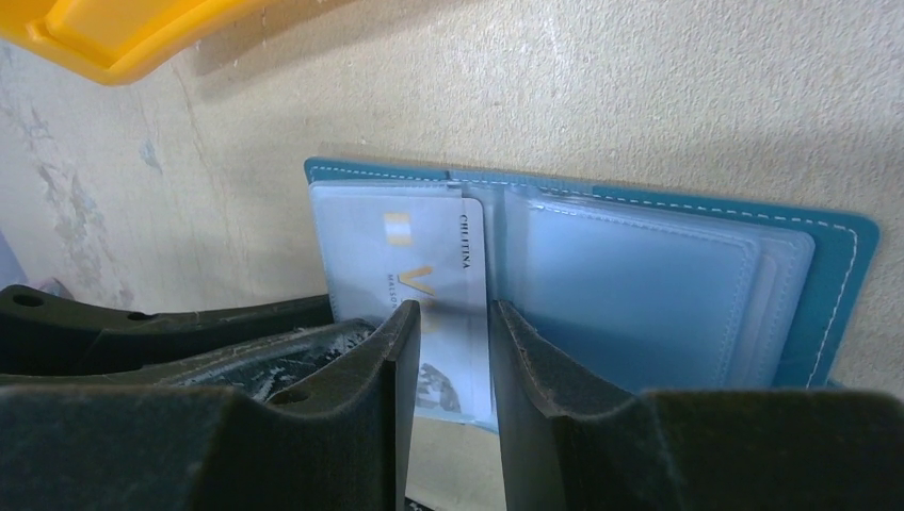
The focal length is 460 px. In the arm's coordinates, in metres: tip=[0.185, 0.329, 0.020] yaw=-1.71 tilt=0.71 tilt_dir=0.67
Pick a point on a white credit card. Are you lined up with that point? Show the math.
White credit card: at (400, 240)
Spot straight below the gripper: (462, 305)
Gap right in the image ≈ -0.022 m
Gap up in the image ≈ 0.019 m
Image right, in the arm's axes = (cos(yaw), sin(yaw)) = (cos(-1.71), sin(-1.71)) = (-0.139, -0.990)
Image up, in the arm's axes = (-sin(yaw), cos(yaw)) = (0.990, -0.139)
Move = gap right × image right + gap up × image up = -0.022 × (-0.139, -0.990) + 0.019 × (0.990, -0.139) = (0.022, 0.019) m
Target = tip + move = (0.185, 0.329) + (0.022, 0.019) = (0.207, 0.348) m
Distance to move = √(0.022² + 0.019²) = 0.029 m
Lined up (within 0.02 m)? 0.029 ≥ 0.02, so no
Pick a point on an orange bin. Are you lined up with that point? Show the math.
Orange bin: at (108, 37)
Spot straight below the gripper: (462, 305)
Gap right in the image ≈ -0.108 m
Gap up in the image ≈ 0.081 m
Image right, in the arm's axes = (cos(yaw), sin(yaw)) = (cos(-1.71), sin(-1.71)) = (-0.139, -0.990)
Image up, in the arm's axes = (-sin(yaw), cos(yaw)) = (0.990, -0.139)
Move = gap right × image right + gap up × image up = -0.108 × (-0.139, -0.990) + 0.081 × (0.990, -0.139) = (0.095, 0.096) m
Target = tip + move = (0.185, 0.329) + (0.095, 0.096) = (0.280, 0.425) m
Distance to move = √(0.095² + 0.096²) = 0.135 m
Lined up (within 0.02 m)? 0.135 ≥ 0.02, so no
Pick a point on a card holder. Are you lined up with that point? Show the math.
Card holder: at (689, 290)
Spot straight below the gripper: (462, 305)
Gap right in the image ≈ 0.065 m
Gap up in the image ≈ 0.022 m
Image right, in the arm's axes = (cos(yaw), sin(yaw)) = (cos(-1.71), sin(-1.71)) = (-0.139, -0.990)
Image up, in the arm's axes = (-sin(yaw), cos(yaw)) = (0.990, -0.139)
Move = gap right × image right + gap up × image up = 0.065 × (-0.139, -0.990) + 0.022 × (0.990, -0.139) = (0.013, -0.067) m
Target = tip + move = (0.185, 0.329) + (0.013, -0.067) = (0.198, 0.262) m
Distance to move = √(0.013² + (-0.067)²) = 0.068 m
Lined up (within 0.02 m)? 0.068 ≥ 0.02, so no
